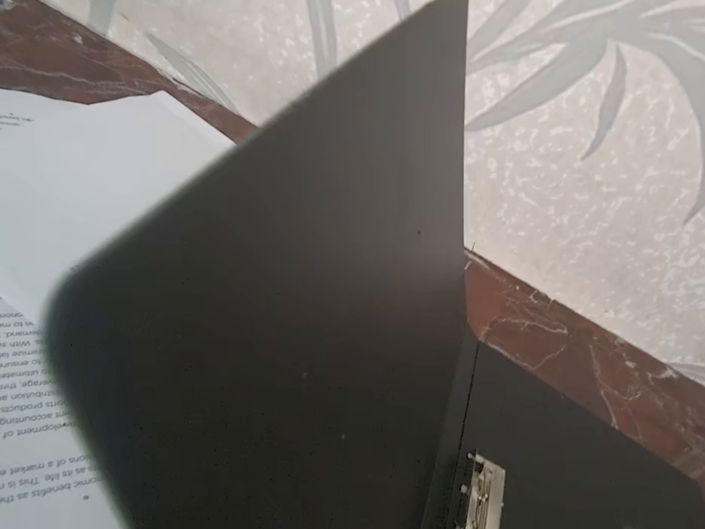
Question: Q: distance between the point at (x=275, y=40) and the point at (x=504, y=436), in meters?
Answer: Approximately 0.372 m.

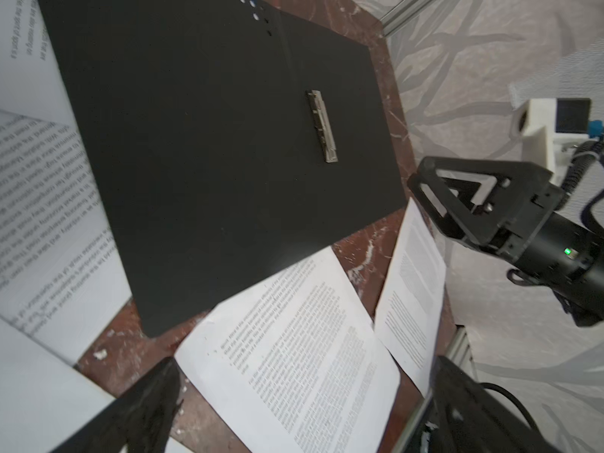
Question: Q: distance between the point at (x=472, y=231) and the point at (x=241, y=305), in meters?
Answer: Approximately 0.210 m.

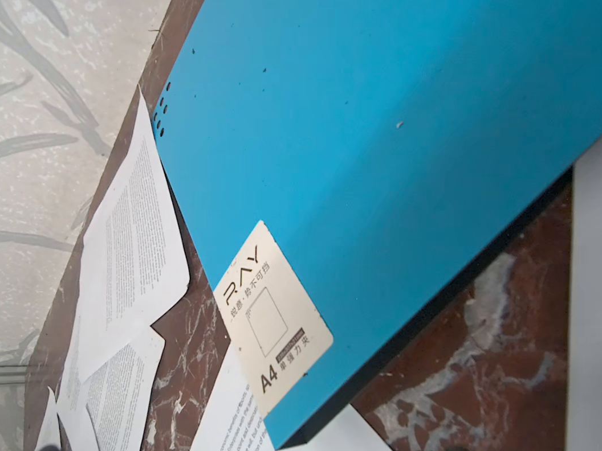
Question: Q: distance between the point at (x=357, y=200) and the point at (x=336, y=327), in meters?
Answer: Approximately 0.053 m.

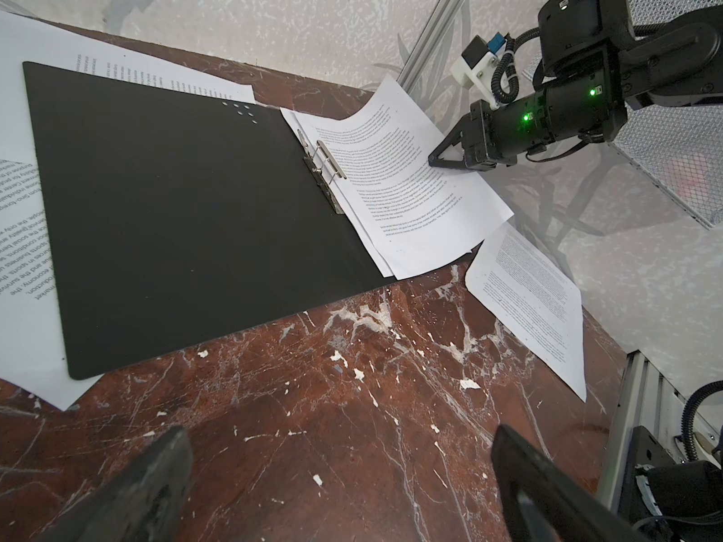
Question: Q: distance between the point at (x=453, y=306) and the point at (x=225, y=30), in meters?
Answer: Approximately 0.520 m.

